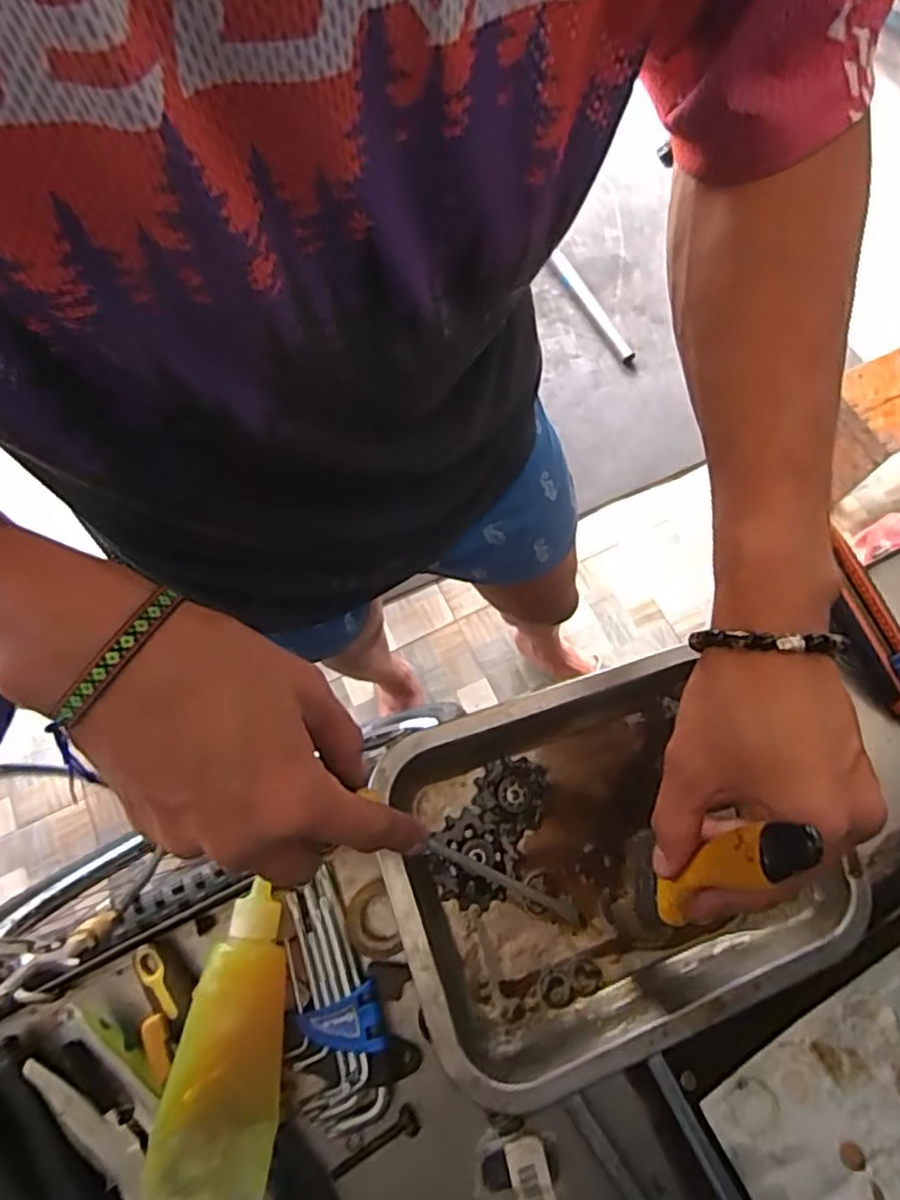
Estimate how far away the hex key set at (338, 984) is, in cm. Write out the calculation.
Edges: (328, 863), (336, 1136)
Physical size ≈ 15.3 cm
Size in pixels = √((336 - 328)² + (1136 - 863)²) = 273 px
Focal length ≈ 650 px
Depth = focal length × physical size / size in pixels = 650 × 15.3 / 273 = 36.4 cm
